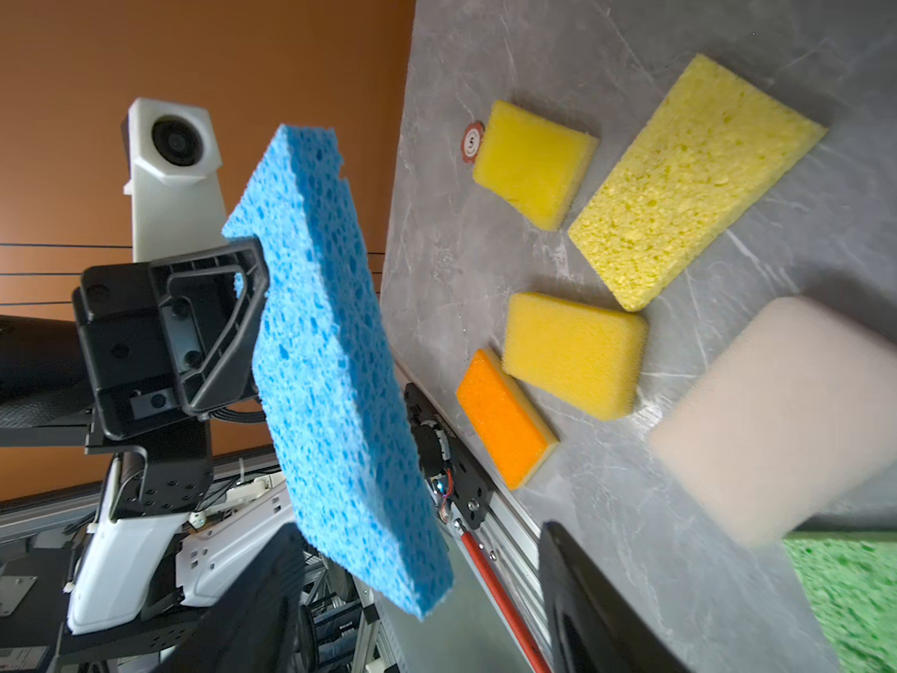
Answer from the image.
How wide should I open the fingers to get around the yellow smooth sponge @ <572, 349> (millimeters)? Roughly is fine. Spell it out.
seventy-one millimetres
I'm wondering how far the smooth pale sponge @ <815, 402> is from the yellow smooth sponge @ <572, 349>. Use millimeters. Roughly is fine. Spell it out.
one hundred thirty-one millimetres
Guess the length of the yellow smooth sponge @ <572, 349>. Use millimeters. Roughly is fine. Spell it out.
one hundred twelve millimetres
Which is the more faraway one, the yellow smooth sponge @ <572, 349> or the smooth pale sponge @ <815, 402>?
the yellow smooth sponge
